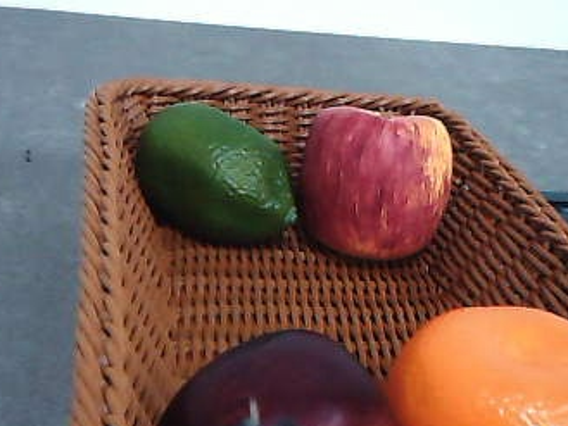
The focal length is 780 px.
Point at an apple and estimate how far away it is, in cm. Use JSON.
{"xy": [375, 180], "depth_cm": 34.0}
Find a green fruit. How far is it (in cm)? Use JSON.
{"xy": [213, 176], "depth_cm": 34.7}
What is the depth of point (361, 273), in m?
0.372
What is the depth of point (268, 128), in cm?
41.5
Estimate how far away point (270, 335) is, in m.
0.230
